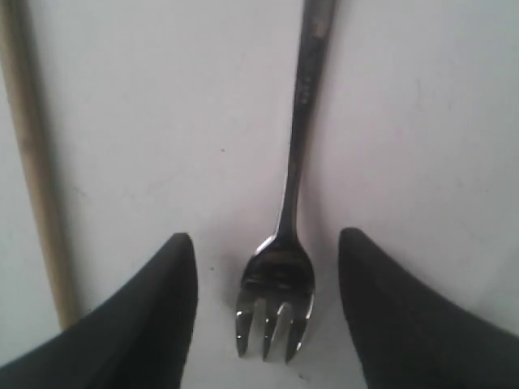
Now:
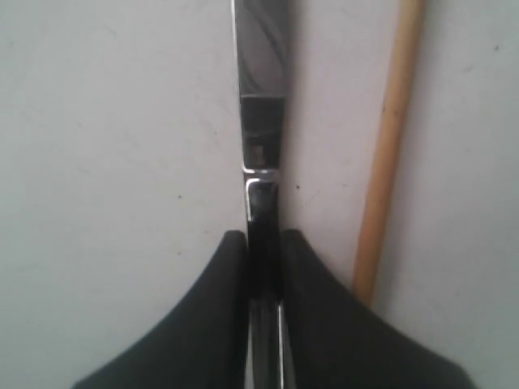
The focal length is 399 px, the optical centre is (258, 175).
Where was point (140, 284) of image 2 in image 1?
out of view
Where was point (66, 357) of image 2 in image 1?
out of view
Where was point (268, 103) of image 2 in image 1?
out of view
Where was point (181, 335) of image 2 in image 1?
on the gripper
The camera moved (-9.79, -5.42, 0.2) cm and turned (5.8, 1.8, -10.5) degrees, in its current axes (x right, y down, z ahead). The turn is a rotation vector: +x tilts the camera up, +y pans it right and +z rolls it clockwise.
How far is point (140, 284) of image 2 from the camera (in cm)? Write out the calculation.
Match in image 1: out of view, so can't triangulate
Estimated depth ~ 13.2 cm
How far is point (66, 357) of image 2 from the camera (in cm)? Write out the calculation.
Match in image 1: out of view, so can't triangulate
Estimated depth ~ 13.8 cm
